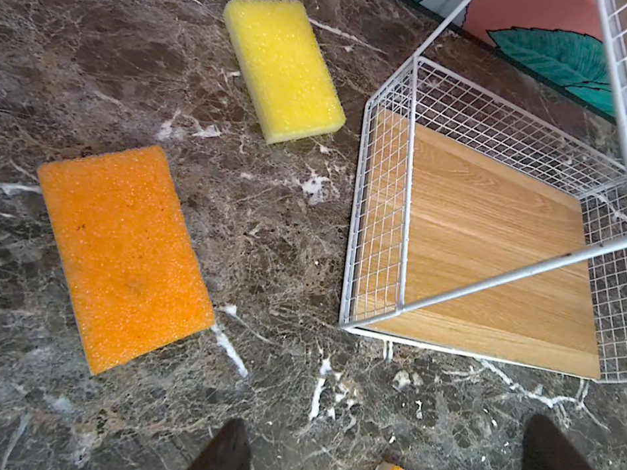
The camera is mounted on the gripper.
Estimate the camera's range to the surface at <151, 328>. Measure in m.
0.285 metres
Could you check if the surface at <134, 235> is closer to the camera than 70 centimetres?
yes
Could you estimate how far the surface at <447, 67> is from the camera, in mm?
480 millimetres
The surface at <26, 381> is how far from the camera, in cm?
27.6 centimetres
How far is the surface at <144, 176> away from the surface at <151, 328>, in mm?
89 millimetres
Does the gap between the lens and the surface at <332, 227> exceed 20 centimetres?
yes
